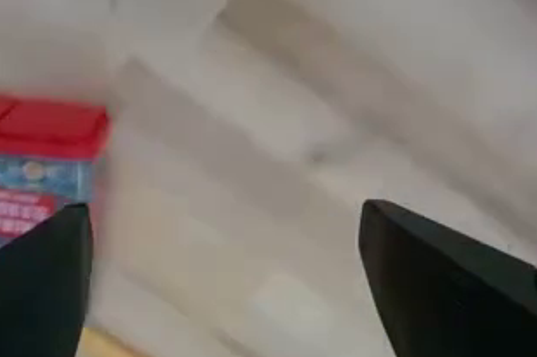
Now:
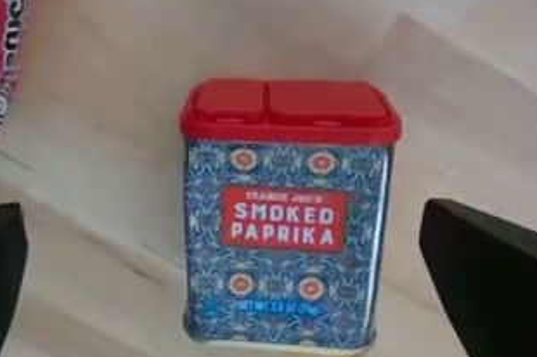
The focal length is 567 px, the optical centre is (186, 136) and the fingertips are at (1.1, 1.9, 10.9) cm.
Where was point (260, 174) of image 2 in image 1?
out of view
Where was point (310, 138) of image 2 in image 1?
[22, 150]
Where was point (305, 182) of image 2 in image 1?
[22, 185]
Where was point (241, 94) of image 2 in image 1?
out of view
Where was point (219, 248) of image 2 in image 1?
out of view
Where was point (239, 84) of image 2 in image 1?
out of view
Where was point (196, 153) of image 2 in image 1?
out of view
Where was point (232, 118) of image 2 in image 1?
out of view
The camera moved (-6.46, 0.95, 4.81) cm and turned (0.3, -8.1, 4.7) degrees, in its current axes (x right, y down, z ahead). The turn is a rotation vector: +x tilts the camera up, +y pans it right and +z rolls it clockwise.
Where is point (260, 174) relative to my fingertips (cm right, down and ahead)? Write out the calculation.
Match in image 1: out of view, so can't triangulate
Estimated depth ≈ 16.9 cm
Right of the camera = (x - centre x) × depth / focal length = (260 - 186) × 16.9 / 567 = 2.2 cm
Down from the camera = (y - centre y) × depth / focal length = (174 - 136) × 16.9 / 567 = 1.1 cm
Offset = (right, down, depth) - fingertips = (2.2, 1.1, 16.9) - (1.1, 1.9, 10.9) = (1.1, -0.8, 6.0) cm
Between the fingers? no
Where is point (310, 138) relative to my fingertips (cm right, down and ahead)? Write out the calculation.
Match in image 1: (22, 150)
Lens distortion: small
Corrected for the turn = (22, 150) rotated by (-0.3, 8.1, -4.7) degrees = (108, 162)
Disparity in x = 108 - 310 = -202 px
Pixels from centre = 108 - 186 = -78 px
Depth = (focal length × move right - pixels from centre × move ahead) / disparity = (567 × (-6.46) - (-78) × 4.81) / (-202) = (-3662.82 - (-375.18)) / (-202) = -3287.64 / (-202) = 16.3 cm
Right of the camera = (x - centre x) × depth / focal length = (310 - 186) × 16.3 / 567 = 3.6 cm
Down from the camera = (y - centre y) × depth / focal length = (138 - 136) × 16.3 / 567 = 0.1 cm
Offset = (right, down, depth) - fingertips = (3.6, 0.1, 16.3) - (1.1, 1.9, 10.9) = (2.5, -1.8, 5.4) cm
Between the fingers? no
